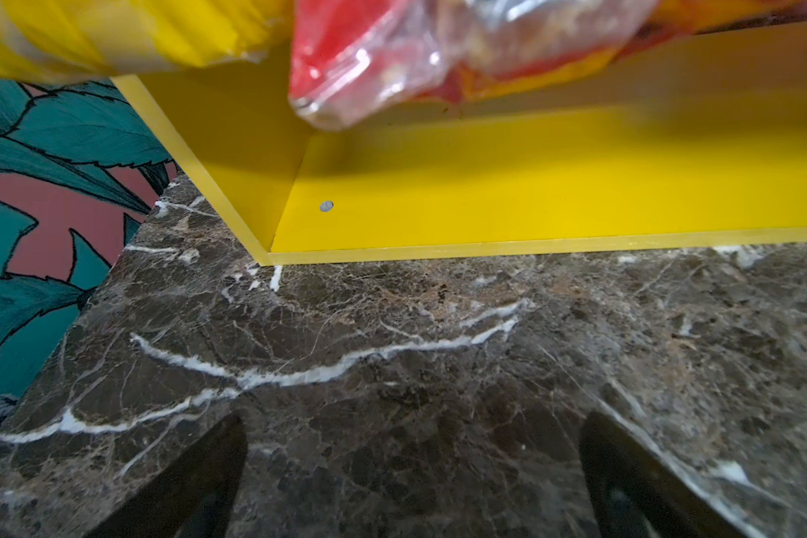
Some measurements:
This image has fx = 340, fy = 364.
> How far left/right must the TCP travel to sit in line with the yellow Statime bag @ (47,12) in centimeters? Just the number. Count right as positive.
-6
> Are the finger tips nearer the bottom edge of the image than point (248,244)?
yes
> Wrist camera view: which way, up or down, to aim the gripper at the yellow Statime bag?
up
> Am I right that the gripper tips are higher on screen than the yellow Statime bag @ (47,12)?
no
